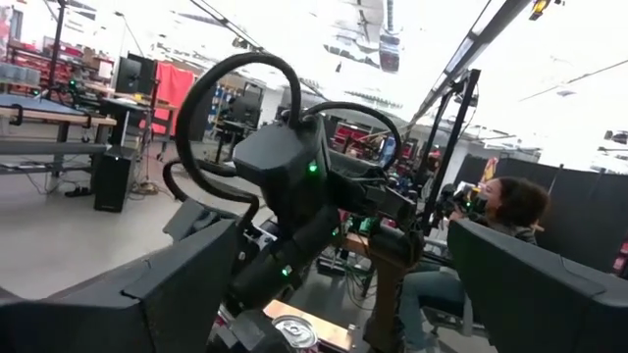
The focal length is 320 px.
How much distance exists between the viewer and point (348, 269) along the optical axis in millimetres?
2792

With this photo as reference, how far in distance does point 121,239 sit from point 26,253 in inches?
24.59

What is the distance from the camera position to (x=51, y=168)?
308.9 cm

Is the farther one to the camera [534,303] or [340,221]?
[340,221]

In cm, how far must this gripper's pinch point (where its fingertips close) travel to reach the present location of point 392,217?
36.1

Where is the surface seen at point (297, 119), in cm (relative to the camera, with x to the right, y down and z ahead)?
(-1.5, -5.1, 26.8)

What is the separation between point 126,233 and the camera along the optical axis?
9.103 feet

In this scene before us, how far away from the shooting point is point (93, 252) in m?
2.349

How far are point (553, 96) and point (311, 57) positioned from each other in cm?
356.7

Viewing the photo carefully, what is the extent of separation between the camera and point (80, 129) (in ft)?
11.277

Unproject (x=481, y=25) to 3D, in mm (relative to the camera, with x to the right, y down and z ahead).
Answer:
(1225, -1135, 2333)

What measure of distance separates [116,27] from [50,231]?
3.301 meters

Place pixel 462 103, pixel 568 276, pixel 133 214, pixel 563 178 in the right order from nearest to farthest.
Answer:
pixel 568 276, pixel 462 103, pixel 133 214, pixel 563 178

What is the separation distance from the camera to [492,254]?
3.30 inches

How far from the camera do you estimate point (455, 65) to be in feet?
10.580

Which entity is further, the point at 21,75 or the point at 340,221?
the point at 21,75

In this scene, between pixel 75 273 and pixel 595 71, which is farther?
pixel 595 71

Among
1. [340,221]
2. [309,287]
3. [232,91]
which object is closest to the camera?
[340,221]

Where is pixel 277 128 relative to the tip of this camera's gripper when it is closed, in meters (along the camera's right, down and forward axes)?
(-0.043, -0.062, 0.160)

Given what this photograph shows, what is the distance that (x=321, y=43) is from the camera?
511.3 centimetres

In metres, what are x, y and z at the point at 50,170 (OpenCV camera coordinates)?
(-2.606, -0.088, 3.086)

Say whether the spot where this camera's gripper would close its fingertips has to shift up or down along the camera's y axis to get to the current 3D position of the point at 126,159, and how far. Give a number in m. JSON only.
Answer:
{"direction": "up", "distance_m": 0.214}

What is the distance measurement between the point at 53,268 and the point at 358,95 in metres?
4.504

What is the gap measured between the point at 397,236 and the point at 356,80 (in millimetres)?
5018

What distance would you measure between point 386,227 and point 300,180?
331 mm

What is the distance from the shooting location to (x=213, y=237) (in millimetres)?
89

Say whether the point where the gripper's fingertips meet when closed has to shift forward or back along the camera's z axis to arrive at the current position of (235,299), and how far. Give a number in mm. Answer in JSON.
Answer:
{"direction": "forward", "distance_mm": 138}
